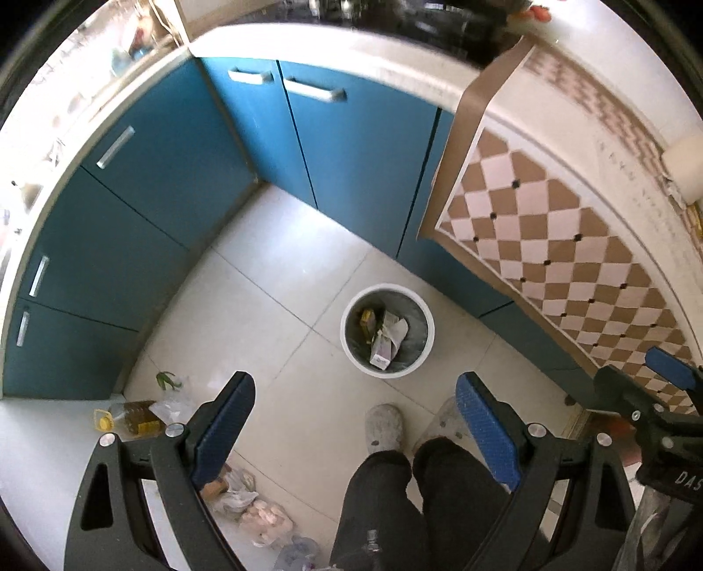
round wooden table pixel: not in this picture
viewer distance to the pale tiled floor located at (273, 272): 103.9cm
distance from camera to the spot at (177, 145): 61.0cm
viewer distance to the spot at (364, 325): 81.0cm
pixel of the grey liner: (417, 340)
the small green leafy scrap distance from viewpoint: 91.1cm
